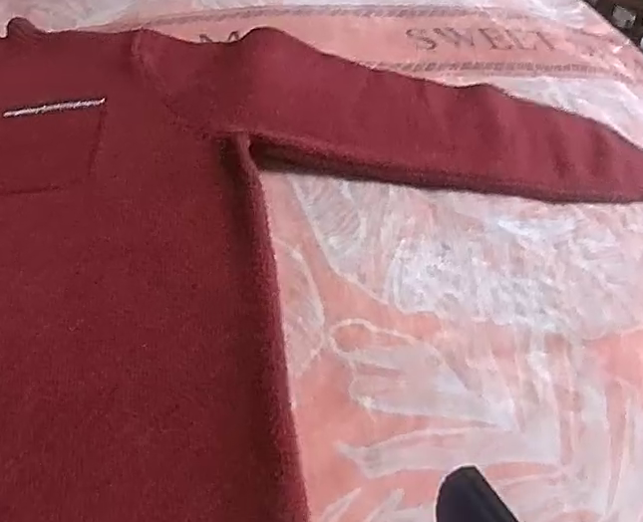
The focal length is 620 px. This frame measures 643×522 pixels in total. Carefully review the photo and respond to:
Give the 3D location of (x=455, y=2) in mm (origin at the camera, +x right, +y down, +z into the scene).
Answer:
(173, -309, 684)

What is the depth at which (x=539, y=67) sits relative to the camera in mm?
606

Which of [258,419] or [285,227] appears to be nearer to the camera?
[258,419]

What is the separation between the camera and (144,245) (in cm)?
36.3

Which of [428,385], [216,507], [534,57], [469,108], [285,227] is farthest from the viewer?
[534,57]

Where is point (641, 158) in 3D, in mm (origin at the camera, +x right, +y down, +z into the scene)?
(307, -98, 517)

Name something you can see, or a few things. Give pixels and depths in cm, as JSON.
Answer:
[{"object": "pink bed", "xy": [582, 372], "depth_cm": 35.2}, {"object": "dark red knit sweater", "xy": [5, 372], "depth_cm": 29.4}]

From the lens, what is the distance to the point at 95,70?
485 mm

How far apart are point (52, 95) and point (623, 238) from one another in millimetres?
477

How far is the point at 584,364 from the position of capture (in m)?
0.356

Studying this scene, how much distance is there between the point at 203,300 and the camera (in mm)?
339

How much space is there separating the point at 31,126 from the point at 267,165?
19.1 cm

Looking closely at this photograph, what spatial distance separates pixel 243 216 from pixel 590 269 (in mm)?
248

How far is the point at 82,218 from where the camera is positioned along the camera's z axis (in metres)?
0.375

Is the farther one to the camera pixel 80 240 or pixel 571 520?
pixel 80 240

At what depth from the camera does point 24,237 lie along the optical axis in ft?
1.179

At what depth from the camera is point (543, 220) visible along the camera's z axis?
0.436m

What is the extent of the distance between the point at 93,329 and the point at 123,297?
0.027 m
